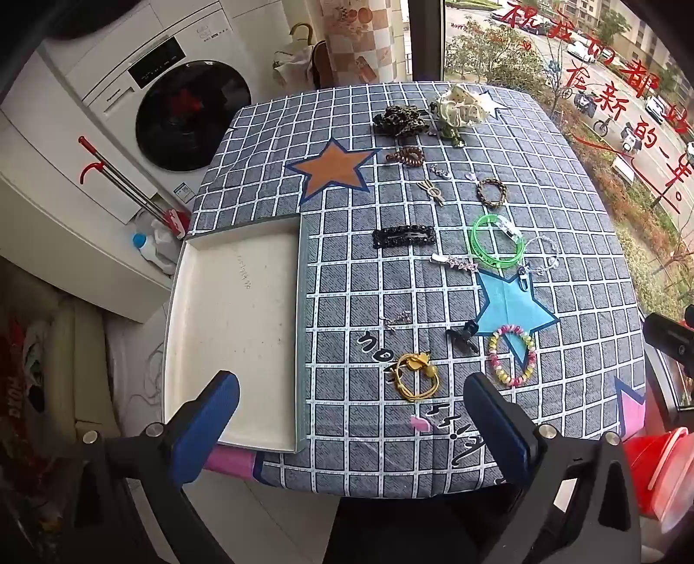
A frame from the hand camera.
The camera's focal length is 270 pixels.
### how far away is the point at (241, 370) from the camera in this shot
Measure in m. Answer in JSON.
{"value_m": 0.314}

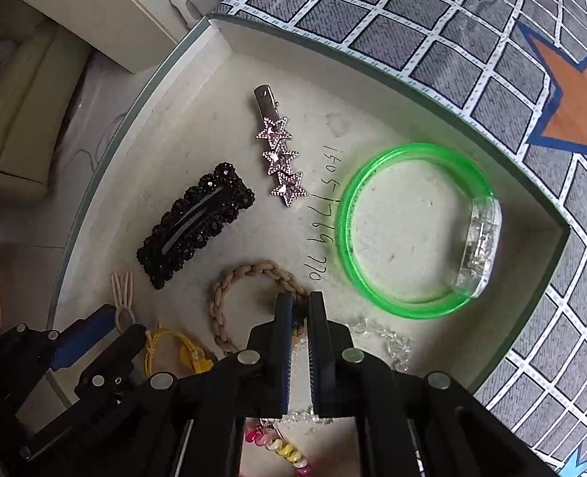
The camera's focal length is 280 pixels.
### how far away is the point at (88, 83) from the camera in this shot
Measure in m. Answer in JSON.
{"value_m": 0.884}

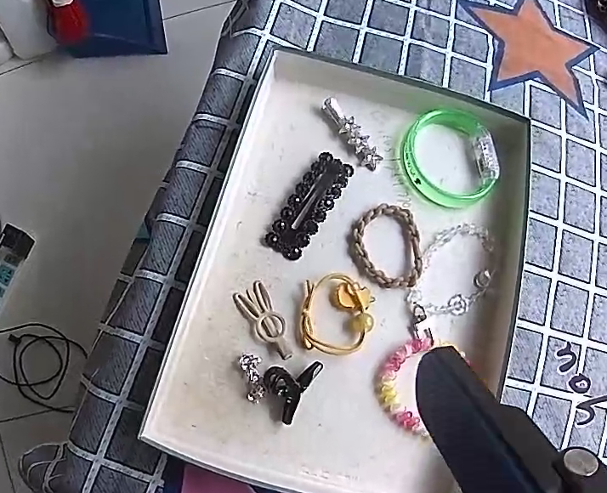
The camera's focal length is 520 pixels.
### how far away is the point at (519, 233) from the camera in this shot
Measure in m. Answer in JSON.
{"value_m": 0.358}

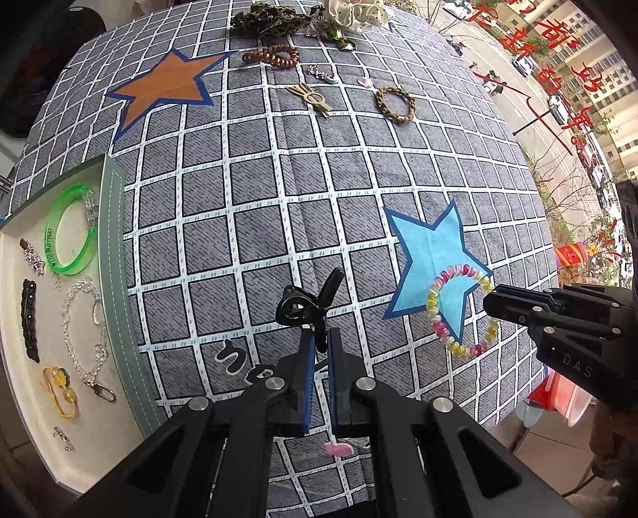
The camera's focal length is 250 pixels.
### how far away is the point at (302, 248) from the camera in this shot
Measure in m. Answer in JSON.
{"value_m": 0.174}

